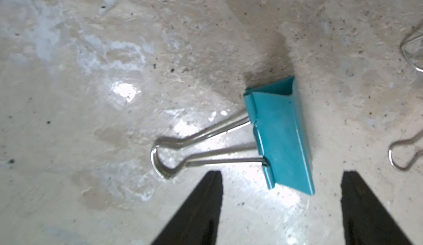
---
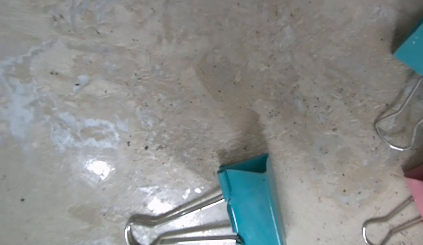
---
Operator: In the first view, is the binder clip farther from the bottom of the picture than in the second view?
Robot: Yes.
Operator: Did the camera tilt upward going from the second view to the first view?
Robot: No.
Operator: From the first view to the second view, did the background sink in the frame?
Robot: Yes.
